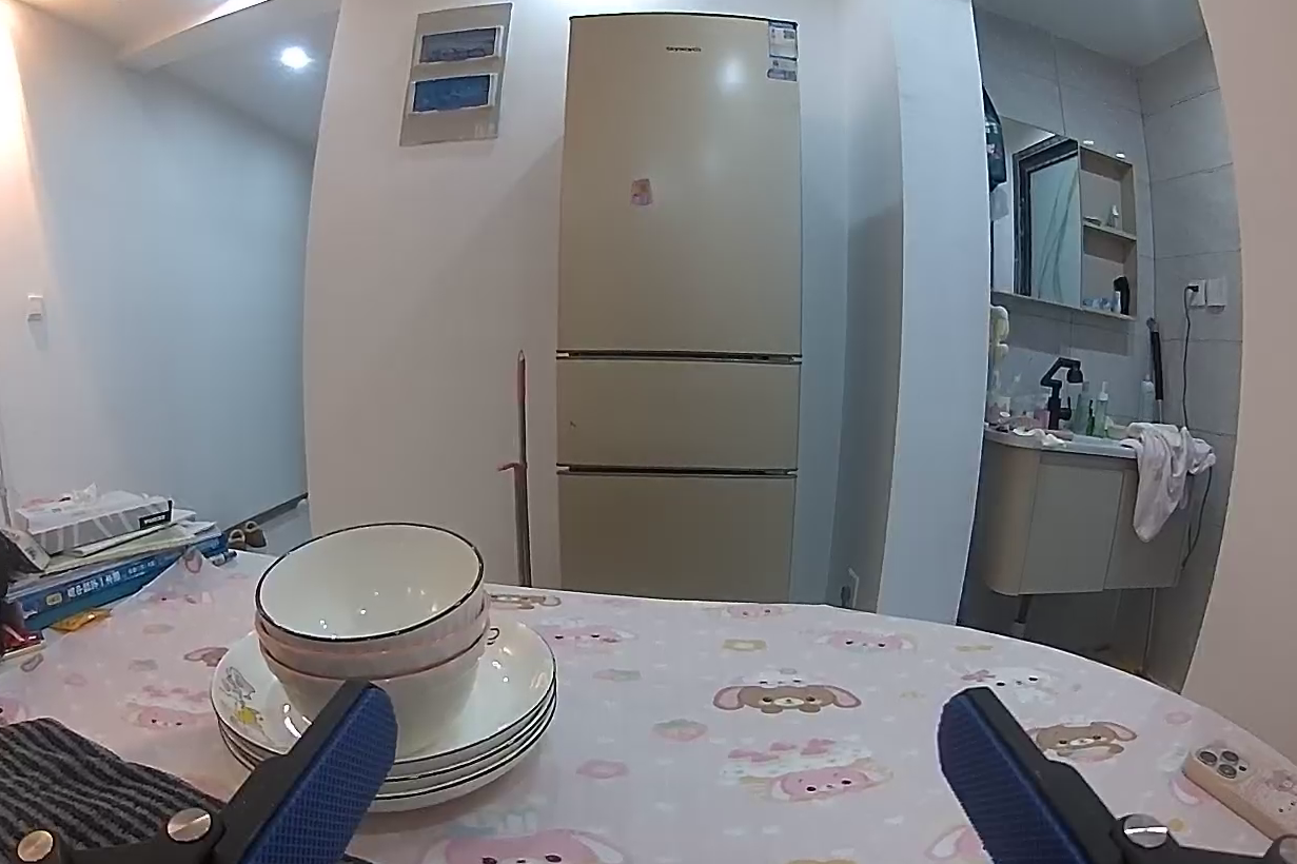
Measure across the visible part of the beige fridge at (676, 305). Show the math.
True span ≈ 51.3 cm
Edge pixels: (560, 304), (800, 308)
Span in pixels = √((800 - 560)² + (308 - 304)²) = 240 px
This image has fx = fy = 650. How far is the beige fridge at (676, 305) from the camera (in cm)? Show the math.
Depth = focal length × true span / span in pixels = 650 × 51.3 / 240 = 138.9 cm
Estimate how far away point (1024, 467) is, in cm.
145.9
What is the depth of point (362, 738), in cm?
9.5
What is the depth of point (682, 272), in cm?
131.1
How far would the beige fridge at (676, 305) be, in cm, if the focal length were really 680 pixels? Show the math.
Depth = focal length × true span / span in pixels = 680 × 51.3 / 240 = 145.3 cm
